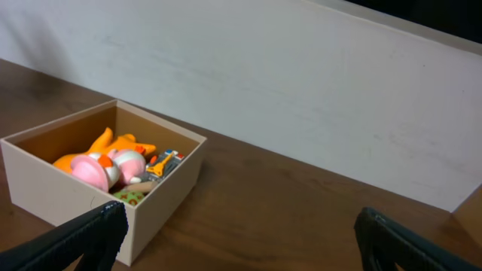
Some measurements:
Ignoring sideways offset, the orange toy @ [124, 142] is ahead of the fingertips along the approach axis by 27.9 cm.
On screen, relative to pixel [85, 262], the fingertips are higher.
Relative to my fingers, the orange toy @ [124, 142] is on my left.
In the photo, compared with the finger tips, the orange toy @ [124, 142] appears higher.
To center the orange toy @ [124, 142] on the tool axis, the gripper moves 18.6 cm to the left and 10.4 cm down.
